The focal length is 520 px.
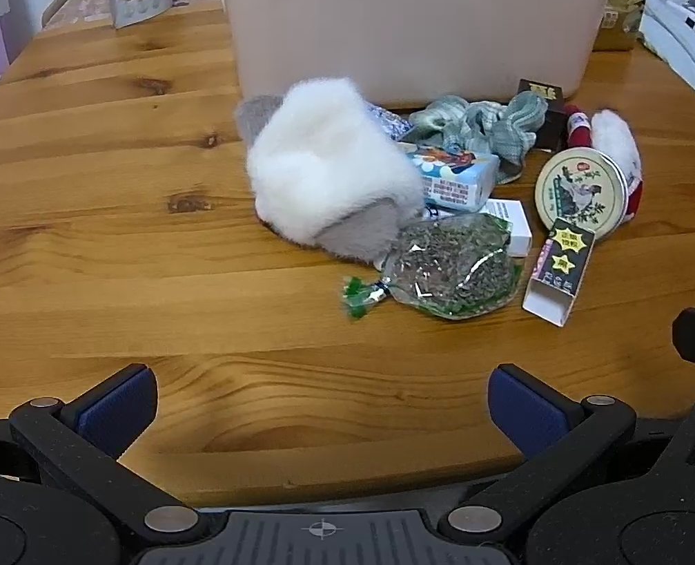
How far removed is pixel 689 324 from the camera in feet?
0.508

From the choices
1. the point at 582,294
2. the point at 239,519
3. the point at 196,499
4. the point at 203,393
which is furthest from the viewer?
the point at 582,294

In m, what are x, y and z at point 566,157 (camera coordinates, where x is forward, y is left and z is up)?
(0.259, -0.122, 0.067)

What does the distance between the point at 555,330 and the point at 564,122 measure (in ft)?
0.524

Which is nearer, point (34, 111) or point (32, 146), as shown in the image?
point (32, 146)

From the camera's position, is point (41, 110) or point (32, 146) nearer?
point (32, 146)

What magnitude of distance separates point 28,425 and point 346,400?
149mm

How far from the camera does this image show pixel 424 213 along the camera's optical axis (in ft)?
0.829

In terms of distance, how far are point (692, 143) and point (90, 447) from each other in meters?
0.467

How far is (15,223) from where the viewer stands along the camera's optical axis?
0.280 meters

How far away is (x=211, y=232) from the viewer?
0.912 feet

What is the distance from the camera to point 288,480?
192 millimetres

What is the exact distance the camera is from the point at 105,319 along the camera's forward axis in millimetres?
238

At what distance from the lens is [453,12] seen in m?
0.289

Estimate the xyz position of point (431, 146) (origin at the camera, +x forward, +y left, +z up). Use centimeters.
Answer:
(29.1, -5.0, 7.9)

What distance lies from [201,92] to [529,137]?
252mm

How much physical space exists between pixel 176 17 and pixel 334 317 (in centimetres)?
43.2

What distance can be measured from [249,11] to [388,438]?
25.0 centimetres

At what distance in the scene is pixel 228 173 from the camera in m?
0.311

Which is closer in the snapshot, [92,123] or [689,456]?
[689,456]

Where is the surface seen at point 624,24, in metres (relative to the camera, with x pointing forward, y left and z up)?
(0.440, -0.300, 0.267)

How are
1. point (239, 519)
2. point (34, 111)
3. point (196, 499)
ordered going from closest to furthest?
1. point (239, 519)
2. point (196, 499)
3. point (34, 111)

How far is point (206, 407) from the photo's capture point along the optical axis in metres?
0.211
